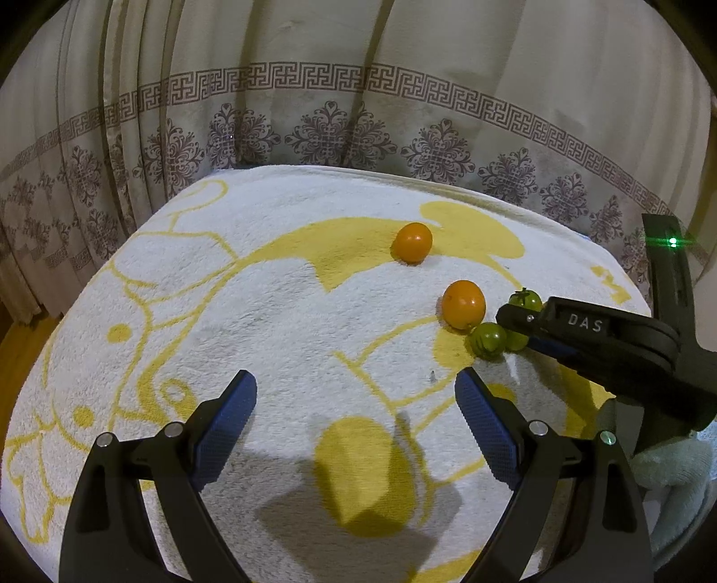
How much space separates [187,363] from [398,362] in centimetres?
14.2

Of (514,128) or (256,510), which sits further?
(514,128)

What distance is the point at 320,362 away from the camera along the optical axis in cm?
17.2

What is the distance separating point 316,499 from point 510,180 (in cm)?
55.8

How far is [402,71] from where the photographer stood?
308 millimetres

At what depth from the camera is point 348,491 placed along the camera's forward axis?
0.119 metres

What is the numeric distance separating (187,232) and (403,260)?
8.88 inches

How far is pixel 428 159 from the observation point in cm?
44.2

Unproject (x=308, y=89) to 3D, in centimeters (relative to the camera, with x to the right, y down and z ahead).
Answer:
(-7.6, -33.7, 35.5)

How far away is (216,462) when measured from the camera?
6.8 cm

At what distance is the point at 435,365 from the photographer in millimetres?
187

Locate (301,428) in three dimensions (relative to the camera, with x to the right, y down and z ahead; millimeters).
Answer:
(-30, 74, 140)

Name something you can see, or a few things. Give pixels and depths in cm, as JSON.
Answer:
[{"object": "tomatoes", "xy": [488, 339], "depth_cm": 18.5}, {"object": "patterned curtain", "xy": [313, 134], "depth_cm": 41.3}]

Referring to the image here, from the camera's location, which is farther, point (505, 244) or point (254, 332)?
point (505, 244)

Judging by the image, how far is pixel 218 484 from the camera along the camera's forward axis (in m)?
0.107

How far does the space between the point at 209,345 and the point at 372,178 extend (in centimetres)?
33.3

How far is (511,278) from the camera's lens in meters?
0.269

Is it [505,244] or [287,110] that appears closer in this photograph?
[505,244]
